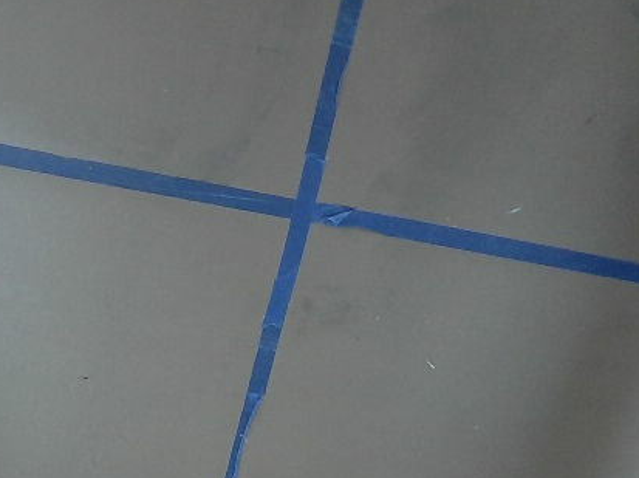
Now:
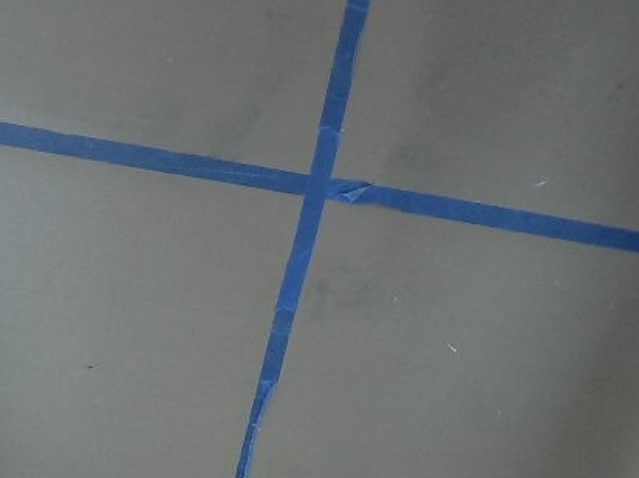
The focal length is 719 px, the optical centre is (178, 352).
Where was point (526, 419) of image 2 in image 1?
[502, 434]
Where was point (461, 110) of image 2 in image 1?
[439, 141]
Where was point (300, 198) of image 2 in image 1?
[287, 221]
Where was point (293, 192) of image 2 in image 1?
[280, 215]
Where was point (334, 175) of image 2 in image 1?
[320, 200]
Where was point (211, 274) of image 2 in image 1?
[202, 291]
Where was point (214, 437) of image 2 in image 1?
[203, 447]
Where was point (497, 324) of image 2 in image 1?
[473, 342]
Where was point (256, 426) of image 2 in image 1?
[243, 437]
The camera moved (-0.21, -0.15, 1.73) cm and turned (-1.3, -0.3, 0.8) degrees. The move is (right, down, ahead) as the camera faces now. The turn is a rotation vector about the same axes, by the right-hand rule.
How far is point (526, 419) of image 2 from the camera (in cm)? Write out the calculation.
Match in image 1: (502, 434)
Lens distortion: small
With the camera's turn undone = (502, 434) rotated by (1.3, 0.3, -0.8) degrees = (507, 413)
Shift in x = 507 − 526 = -19 px
Pixels from centre = 507 − 178 = 329 px
Depth = (focal length × move right − pixels from centre × move ahead) / shift = (719 × (-0.21) − 329 × 1.73) / (-19) = (-150.99 − 569.17) / (-19) = -720.16 / (-19) = 37.9 cm
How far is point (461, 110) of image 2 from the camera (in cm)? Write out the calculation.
Match in image 1: (439, 141)
Lens distortion: small
With the camera's turn undone = (439, 141) rotated by (1.3, 0.3, -0.8) degrees = (442, 119)
Shift in x = 442 − 461 = -19 px
Pixels from centre = 442 − 178 = 264 px
Depth = (focal length × move right − pixels from centre × move ahead) / shift = (719 × (-0.21) − 264 × 1.73) / (-19) = (-150.99 − 456.72) / (-19) = -607.71 / (-19) = 32.0 cm
